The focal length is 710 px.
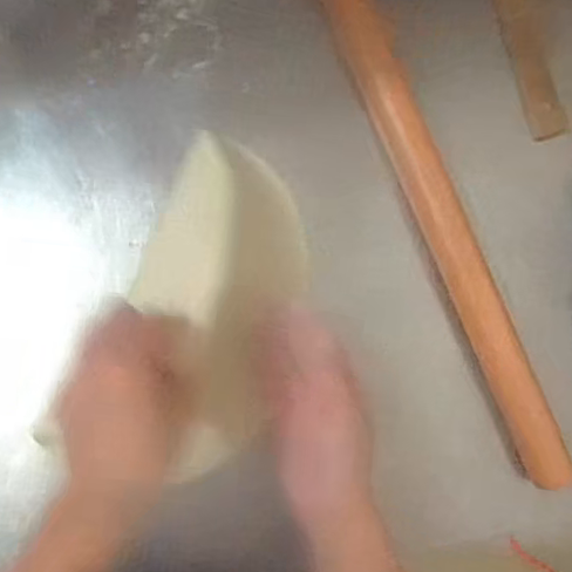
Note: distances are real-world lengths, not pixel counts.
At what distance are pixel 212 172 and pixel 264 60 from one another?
0.120m

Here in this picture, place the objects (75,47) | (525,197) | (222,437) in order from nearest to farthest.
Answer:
(222,437) → (75,47) → (525,197)

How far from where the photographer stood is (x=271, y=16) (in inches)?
22.92

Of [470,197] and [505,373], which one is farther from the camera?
[470,197]

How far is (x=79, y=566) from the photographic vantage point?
35.3 cm

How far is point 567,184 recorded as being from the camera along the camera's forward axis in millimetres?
633

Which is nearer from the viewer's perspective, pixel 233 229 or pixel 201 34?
pixel 233 229

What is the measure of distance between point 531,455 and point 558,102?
0.284m

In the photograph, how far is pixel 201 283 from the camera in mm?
478

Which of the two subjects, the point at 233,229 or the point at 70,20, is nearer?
the point at 233,229

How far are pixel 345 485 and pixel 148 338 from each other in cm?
15.8

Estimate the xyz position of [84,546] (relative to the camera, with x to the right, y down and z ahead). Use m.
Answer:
(-0.105, 0.137, 0.356)

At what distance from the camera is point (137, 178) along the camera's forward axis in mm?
567

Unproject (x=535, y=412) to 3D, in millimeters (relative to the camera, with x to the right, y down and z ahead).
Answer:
(188, 97, 553)

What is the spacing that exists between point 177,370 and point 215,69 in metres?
0.279

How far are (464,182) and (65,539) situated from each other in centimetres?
46.2

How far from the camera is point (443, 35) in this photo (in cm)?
62.3

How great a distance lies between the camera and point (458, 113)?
638 millimetres

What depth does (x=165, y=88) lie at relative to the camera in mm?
572

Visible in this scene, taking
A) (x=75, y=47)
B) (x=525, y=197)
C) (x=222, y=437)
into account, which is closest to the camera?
(x=222, y=437)

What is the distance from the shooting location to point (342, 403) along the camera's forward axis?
471mm

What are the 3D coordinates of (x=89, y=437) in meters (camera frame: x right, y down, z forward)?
(-0.106, 0.082, 0.370)

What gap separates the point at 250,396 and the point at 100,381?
159 mm
